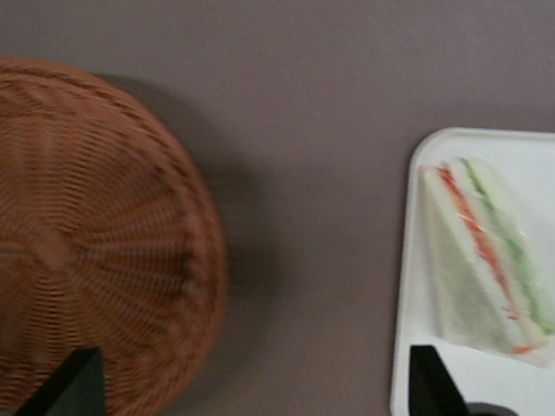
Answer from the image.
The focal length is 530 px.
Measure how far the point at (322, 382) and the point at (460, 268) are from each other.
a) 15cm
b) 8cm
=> a)
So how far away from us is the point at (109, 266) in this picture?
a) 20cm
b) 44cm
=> b)
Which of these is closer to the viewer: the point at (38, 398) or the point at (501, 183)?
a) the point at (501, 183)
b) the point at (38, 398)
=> b)
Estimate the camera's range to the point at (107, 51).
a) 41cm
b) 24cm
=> a)
